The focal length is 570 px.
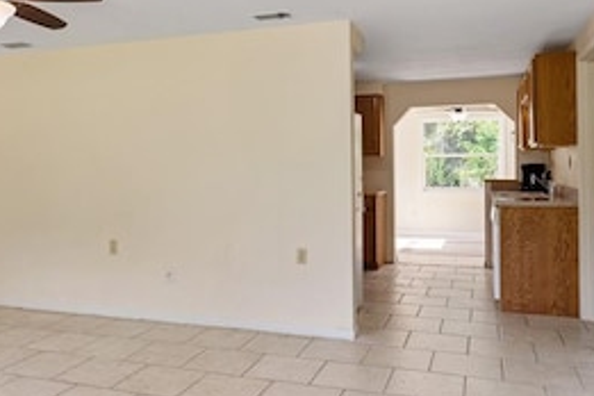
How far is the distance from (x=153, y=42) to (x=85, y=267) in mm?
2030

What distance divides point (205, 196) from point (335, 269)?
1190 mm

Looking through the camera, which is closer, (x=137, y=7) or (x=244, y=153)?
(x=137, y=7)

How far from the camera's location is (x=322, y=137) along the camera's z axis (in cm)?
419

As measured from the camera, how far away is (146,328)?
14.8 feet

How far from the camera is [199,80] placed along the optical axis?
4.47 metres

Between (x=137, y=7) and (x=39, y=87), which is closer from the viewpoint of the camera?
(x=137, y=7)

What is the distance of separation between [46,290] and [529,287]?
164 inches

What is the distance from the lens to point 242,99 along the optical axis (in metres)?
4.37

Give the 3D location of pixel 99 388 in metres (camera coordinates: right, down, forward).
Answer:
(-1.14, 1.07, 3.27)

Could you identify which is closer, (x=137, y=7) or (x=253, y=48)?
(x=137, y=7)

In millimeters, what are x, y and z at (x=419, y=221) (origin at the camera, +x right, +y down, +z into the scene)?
(2160, 387, 10289)

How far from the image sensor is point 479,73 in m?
6.59

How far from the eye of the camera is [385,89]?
7.23 metres

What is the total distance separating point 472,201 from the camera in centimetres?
1002

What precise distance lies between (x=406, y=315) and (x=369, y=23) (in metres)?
2.39

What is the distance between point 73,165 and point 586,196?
4.18 metres

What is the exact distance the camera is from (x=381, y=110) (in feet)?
23.2

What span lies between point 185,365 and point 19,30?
9.11 feet

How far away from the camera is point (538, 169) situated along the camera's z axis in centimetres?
658

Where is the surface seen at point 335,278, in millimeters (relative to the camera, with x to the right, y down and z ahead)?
(269, 576, 4226)
